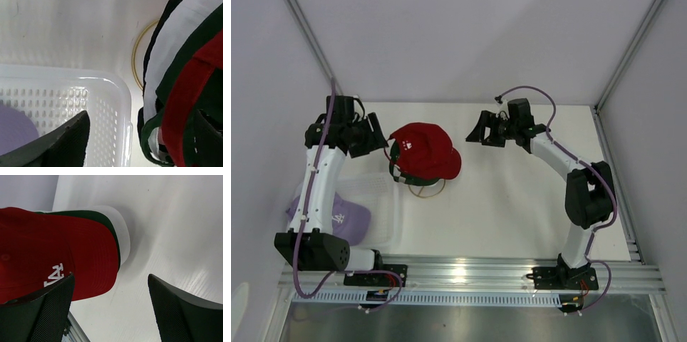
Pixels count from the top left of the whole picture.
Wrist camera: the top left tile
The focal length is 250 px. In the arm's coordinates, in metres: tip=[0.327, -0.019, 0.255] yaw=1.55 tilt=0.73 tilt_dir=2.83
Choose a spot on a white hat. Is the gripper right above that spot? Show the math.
White hat: pixel (183, 31)
Going straight down, the gripper lands at: (110, 75)
Gap right in the picture ≈ 0.053 m
Gap up in the picture ≈ 0.047 m
Picture right, in the arm's axes = (cos(yaw), sin(yaw)) = (cos(1.55), sin(1.55)) = (0.021, 1.000)
Picture up, in the arm's axes = (-sin(yaw), cos(yaw)) = (-1.000, 0.021)
Move = gap right × picture right + gap up × picture up = 0.053 × (0.021, 1.000) + 0.047 × (-1.000, 0.021) = (-0.046, 0.054) m
Target = tip + move = (0.327, -0.019) + (-0.046, 0.054) = (0.281, 0.035) m
Distance to move = √((-0.046)² + 0.054²) = 0.071 m
Lined up (within 0.02 m)? 0.071 ≥ 0.02, so no
